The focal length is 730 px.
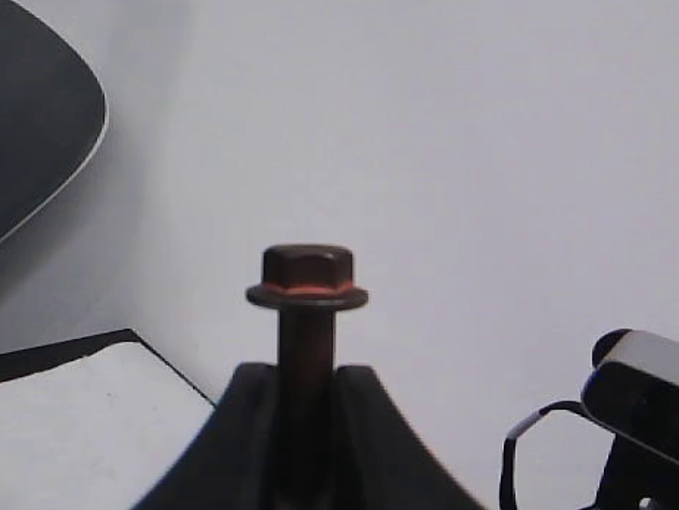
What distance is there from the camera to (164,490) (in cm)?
8.0

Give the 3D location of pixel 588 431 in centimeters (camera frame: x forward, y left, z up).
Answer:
(71.3, -23.1, -16.3)

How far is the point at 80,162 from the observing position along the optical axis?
2.523 feet

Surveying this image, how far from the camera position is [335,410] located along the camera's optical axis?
10.6cm

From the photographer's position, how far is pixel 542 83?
684 mm

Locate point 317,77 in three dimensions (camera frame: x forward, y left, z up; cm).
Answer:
(76.1, 2.3, 18.9)

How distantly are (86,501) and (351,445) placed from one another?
22.13 inches

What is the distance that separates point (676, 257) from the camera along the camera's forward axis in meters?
0.666

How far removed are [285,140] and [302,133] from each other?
0.022 metres

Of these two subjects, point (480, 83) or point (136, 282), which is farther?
point (136, 282)

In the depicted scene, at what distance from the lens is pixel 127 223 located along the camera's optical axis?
0.867 metres

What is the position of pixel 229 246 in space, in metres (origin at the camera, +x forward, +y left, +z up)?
(0.825, 0.126, 0.009)

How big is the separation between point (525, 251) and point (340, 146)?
0.213m

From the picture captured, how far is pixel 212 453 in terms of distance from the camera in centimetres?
8.7

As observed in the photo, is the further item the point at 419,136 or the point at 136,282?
the point at 136,282

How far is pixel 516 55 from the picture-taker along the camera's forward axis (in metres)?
0.688

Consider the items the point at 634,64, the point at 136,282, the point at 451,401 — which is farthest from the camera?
the point at 136,282

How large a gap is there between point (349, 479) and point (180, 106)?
77.7cm

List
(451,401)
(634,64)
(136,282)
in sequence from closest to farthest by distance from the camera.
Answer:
(634,64) < (451,401) < (136,282)

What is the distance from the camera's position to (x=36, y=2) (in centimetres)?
87.3

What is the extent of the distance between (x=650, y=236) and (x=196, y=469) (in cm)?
65.8

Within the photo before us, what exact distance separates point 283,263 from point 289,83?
2.261 ft

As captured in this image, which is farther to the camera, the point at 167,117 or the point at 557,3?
the point at 167,117
